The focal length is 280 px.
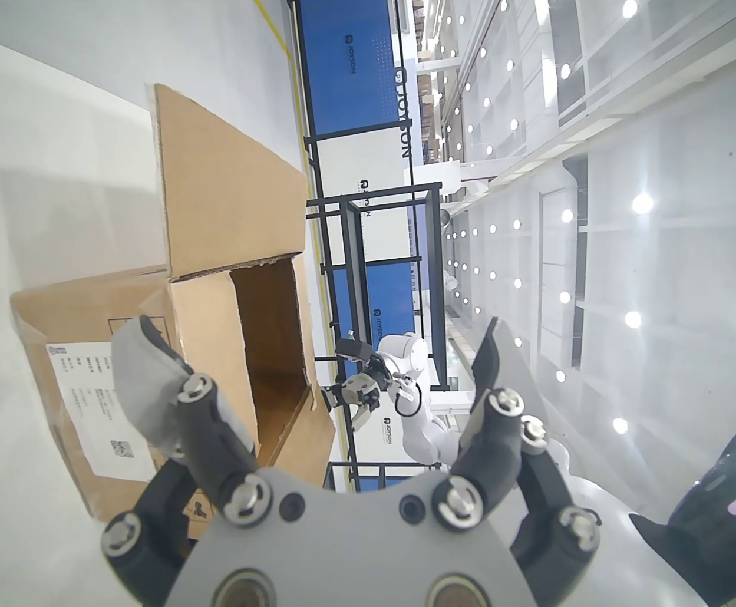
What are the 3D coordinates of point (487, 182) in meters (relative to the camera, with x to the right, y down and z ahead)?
(2.565, -2.610, 6.180)

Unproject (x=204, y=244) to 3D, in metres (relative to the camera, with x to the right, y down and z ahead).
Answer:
(-0.122, -0.044, 0.203)

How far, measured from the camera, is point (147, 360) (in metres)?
0.074

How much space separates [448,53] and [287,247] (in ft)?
28.114

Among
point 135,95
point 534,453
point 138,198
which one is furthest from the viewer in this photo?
point 135,95

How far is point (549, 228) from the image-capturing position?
5.255 m

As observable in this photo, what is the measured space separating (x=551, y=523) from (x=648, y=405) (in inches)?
205.47

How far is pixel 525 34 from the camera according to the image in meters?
4.725

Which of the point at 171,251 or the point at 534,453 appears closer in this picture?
the point at 534,453

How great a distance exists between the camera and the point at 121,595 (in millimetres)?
253

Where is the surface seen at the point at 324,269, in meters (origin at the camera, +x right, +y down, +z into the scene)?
(-0.524, -0.412, 3.382)

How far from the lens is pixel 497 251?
265.42 inches

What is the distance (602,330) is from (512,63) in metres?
5.138

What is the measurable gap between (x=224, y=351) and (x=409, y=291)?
3.142 metres

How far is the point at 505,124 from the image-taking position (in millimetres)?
5827

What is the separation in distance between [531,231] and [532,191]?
78.4 cm

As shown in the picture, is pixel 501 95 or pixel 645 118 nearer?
pixel 645 118

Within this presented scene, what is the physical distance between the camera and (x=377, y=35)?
273.7 centimetres

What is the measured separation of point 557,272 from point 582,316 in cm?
88.5

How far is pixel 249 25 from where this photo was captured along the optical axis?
6.122 ft

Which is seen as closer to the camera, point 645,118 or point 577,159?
point 645,118

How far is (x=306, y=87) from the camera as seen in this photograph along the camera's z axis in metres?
2.926

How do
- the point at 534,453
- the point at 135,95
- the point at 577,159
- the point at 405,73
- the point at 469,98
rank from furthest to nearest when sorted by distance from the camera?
the point at 469,98, the point at 577,159, the point at 405,73, the point at 135,95, the point at 534,453
